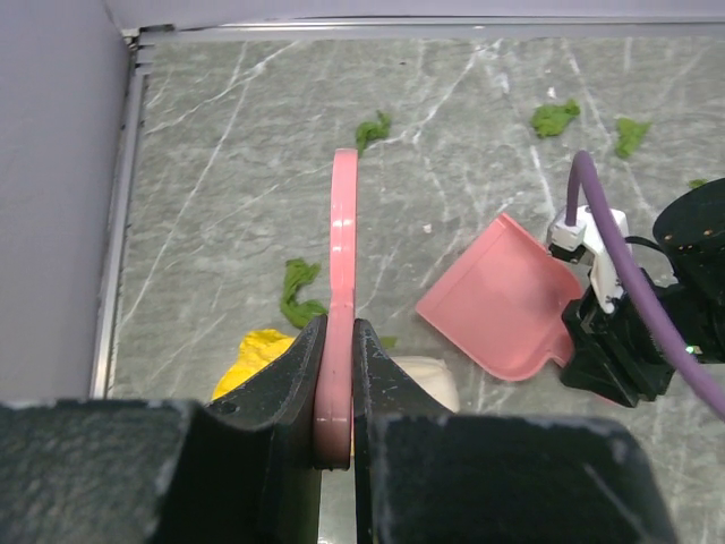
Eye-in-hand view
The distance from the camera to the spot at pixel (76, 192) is 18 inches.
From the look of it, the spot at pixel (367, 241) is 19 inches from the camera.
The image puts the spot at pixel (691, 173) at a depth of 21 inches.
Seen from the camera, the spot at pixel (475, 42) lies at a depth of 23 inches.
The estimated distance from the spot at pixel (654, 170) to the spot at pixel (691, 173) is 2 inches.
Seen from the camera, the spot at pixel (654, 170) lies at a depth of 21 inches.
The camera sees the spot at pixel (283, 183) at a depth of 20 inches.
